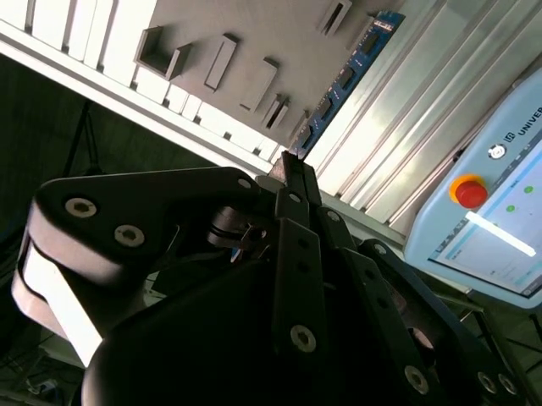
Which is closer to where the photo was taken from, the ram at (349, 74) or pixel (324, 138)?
ram at (349, 74)
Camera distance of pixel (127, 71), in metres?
0.370
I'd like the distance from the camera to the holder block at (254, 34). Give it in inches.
13.2
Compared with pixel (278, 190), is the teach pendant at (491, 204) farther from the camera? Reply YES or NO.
YES
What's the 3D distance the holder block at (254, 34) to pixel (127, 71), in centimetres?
14.9
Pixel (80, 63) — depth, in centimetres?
37.0
